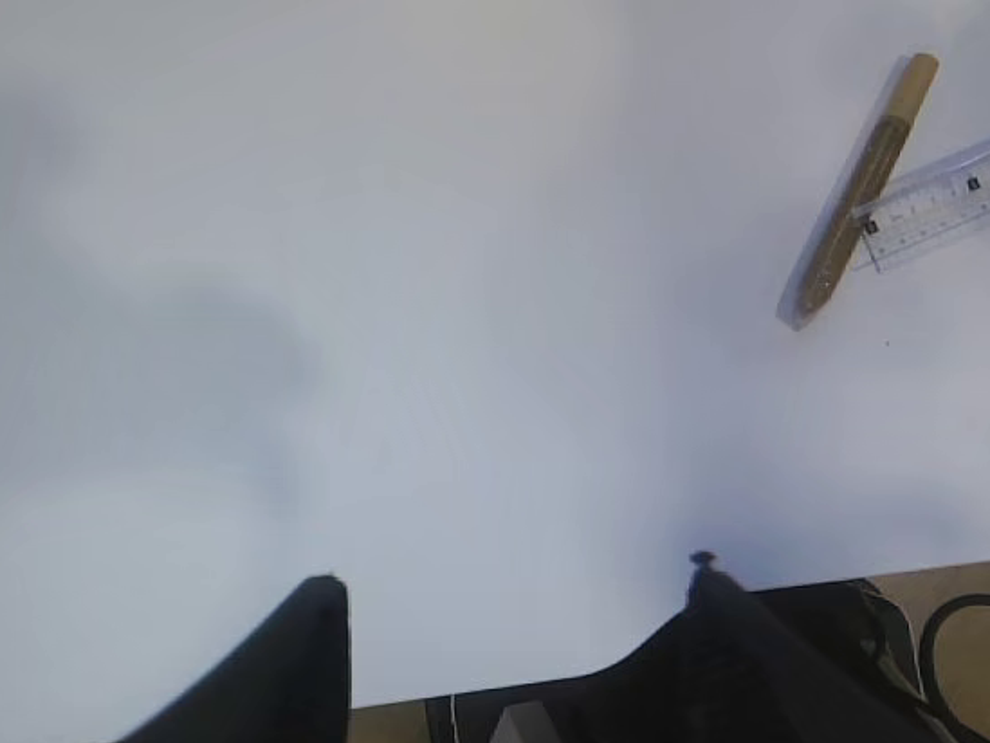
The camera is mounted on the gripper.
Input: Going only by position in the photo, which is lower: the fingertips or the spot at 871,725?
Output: the spot at 871,725
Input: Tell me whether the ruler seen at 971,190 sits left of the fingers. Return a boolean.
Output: false
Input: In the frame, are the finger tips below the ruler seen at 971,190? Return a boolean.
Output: true
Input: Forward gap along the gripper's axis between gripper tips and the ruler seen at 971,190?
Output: 29.8 cm
